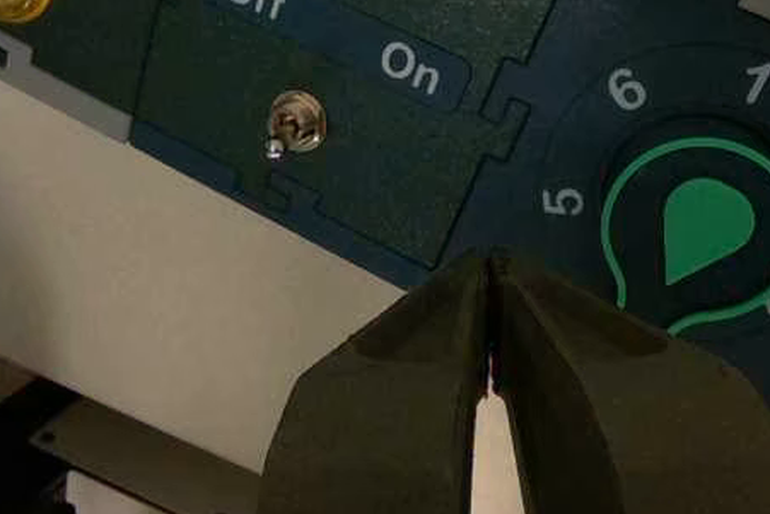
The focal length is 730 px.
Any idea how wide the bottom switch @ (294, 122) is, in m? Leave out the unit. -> 0.015
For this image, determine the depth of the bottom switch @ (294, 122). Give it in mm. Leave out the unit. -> 195
